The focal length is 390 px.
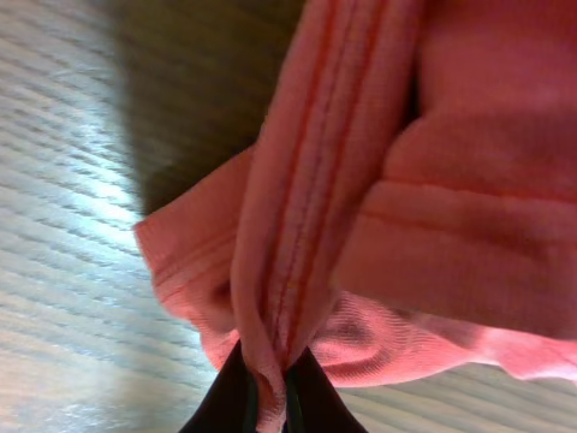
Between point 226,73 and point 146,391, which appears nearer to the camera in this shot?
point 226,73

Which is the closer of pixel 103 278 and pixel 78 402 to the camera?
pixel 103 278

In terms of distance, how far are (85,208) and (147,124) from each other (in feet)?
0.088

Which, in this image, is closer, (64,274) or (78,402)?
(64,274)

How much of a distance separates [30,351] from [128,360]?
28 mm

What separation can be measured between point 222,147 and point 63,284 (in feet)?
0.192

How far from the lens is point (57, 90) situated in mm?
78

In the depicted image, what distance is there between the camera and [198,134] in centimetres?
8.7

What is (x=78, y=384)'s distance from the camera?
0.400 feet

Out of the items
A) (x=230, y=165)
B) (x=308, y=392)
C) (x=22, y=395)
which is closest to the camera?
(x=308, y=392)

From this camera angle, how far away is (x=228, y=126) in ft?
0.285

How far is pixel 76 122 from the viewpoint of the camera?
82mm

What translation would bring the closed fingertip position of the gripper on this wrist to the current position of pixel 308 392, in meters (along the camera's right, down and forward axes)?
(0.009, -0.004, -0.029)

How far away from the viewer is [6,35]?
0.072 meters

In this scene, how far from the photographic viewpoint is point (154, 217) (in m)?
0.091

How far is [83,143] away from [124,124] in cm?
1.0

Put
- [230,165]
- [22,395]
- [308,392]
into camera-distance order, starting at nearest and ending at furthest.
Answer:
1. [308,392]
2. [230,165]
3. [22,395]

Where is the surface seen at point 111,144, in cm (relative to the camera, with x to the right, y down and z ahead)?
(-4.0, -1.6, 8.5)

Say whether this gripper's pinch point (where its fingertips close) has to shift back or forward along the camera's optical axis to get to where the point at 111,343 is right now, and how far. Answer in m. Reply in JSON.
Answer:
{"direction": "forward", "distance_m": 0.020}

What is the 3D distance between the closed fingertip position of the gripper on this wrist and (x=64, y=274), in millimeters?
58

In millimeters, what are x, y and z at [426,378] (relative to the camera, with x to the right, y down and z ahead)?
(49, 58, 141)

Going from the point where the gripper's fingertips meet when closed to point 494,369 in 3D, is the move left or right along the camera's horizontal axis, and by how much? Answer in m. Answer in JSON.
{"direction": "right", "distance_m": 0.080}

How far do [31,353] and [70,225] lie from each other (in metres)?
0.049

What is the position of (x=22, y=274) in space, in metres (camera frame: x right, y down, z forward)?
(-0.070, 0.015, 0.099)

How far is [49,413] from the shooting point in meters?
0.127

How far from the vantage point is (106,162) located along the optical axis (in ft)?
0.286

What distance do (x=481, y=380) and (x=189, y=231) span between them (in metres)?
0.124
